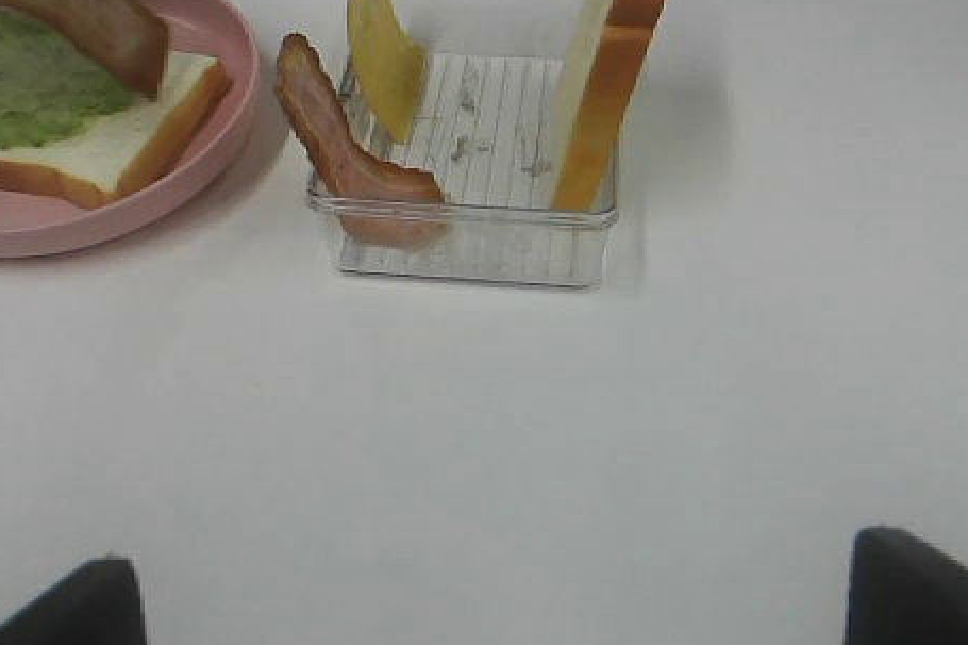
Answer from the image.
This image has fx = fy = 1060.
gripper left of the white bread slice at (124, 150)? No
Would advancing the gripper 1 m along its pointing direction carry the fingertips beyond the point level with the white bread slice? Yes
